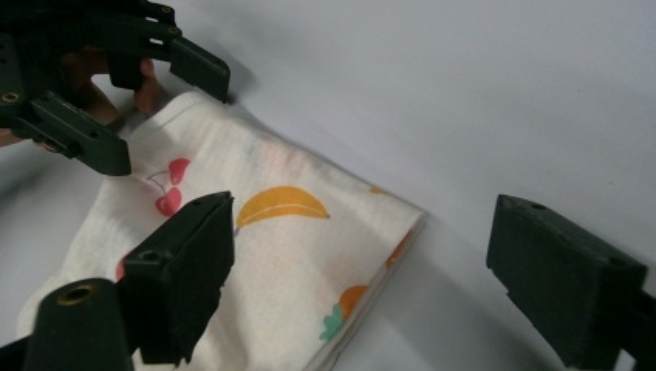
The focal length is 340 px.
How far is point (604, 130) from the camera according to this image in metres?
0.118

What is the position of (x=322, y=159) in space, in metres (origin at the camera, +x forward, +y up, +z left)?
(0.154, 0.012, 0.002)

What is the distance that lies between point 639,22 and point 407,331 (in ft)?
0.486

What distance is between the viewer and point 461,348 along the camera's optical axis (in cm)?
10.8

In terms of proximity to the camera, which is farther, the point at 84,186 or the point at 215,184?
the point at 84,186

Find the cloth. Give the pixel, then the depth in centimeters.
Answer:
(296,232), 14.0 centimeters

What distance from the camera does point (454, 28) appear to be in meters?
0.165

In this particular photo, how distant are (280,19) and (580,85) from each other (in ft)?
0.590

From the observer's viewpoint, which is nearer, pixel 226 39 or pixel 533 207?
pixel 533 207

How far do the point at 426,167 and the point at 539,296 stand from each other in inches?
2.86

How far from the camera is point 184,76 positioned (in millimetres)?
207

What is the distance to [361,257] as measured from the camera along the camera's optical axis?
0.122m

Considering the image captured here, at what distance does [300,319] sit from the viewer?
0.408 feet

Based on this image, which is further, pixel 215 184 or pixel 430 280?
pixel 215 184

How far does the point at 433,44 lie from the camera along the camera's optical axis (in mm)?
166

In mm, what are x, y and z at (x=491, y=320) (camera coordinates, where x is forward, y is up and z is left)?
(108, -44, -53)

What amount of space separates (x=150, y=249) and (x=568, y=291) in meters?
0.082

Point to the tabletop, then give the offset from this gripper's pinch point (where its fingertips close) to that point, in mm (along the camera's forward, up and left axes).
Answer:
(481, 101), offset (30, 42, -57)

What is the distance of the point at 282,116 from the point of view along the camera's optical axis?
18.7cm
